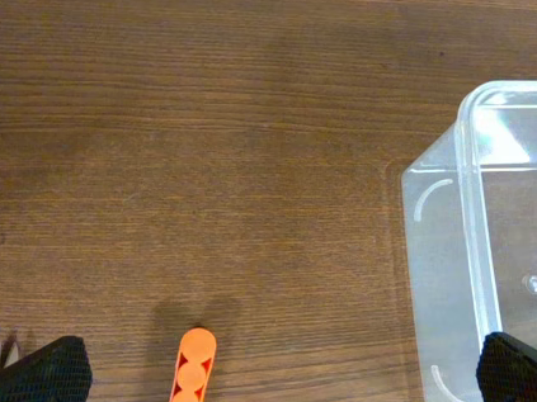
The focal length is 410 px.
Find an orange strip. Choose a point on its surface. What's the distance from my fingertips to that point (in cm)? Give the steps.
Where the fingertips would meet: at (283, 357), depth ~ 9.5 cm
Orange strip: at (197, 348), depth ~ 21.9 cm
Ahead = object depth - fingertip depth = 21.9 - 9.5 = 12.4 cm
Right of the fingertips ~ -4.7 cm
Down from the fingertips ~ 3.9 cm
Total distance = sqrt(ahead**2 + right**2 + down**2) = sqrt(12.4**2 + (-4.7)**2 + 3.9**2) = 13.8 cm
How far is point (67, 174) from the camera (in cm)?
25.4
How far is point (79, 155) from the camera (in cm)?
25.7
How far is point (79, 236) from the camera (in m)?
0.247
